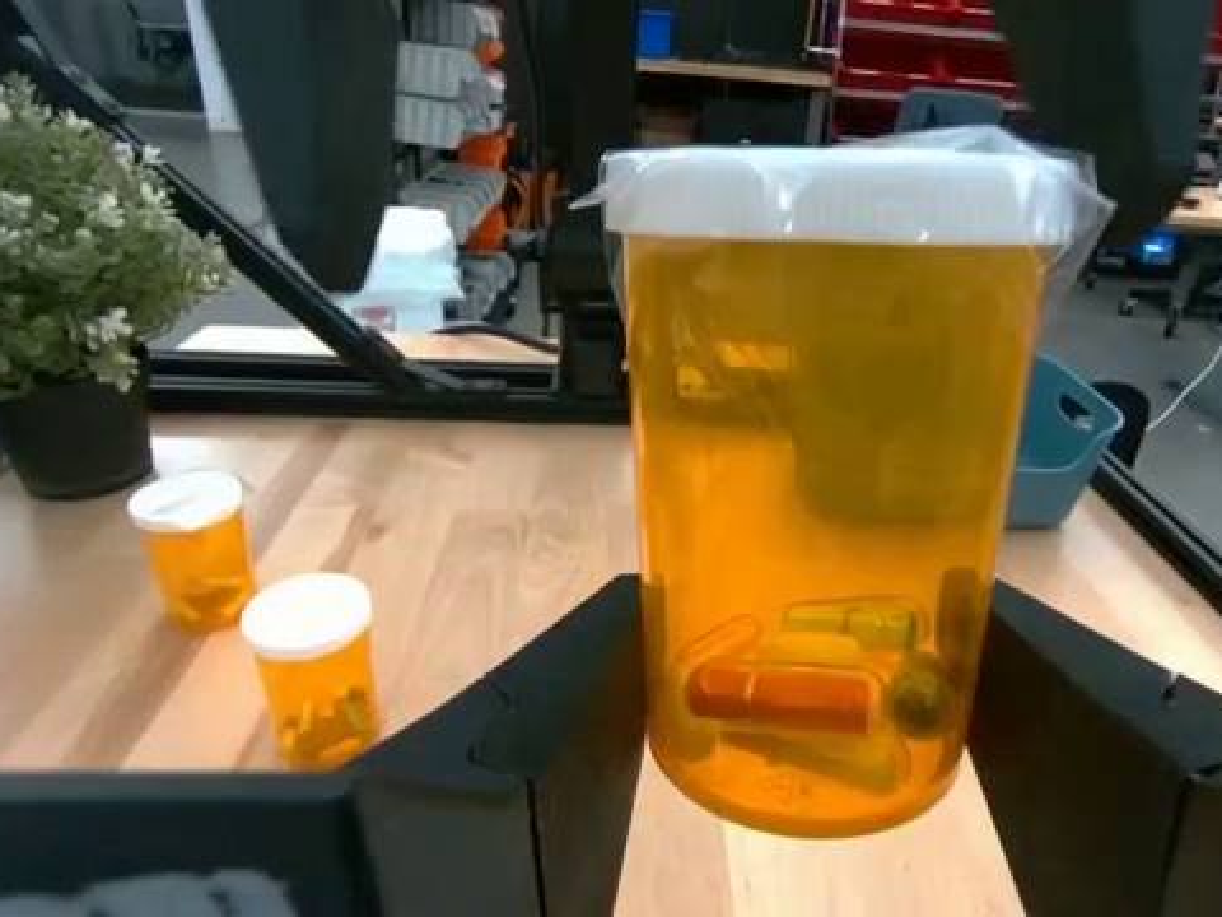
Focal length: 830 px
Prompt: Length of the round white cap at (905, 194) (longest side)?
Response: About 4.2 cm

Prompt: will need to grip the pale round cap at (306, 615), how wide is it
Response: About 4.5 cm

Prompt: The round white cap at (905, 194) and the pale round cap at (306, 615): distance?
Response: About 30.5 cm

Prompt: Say the depth of the round white cap at (905, 194).
Response: About 6.4 cm

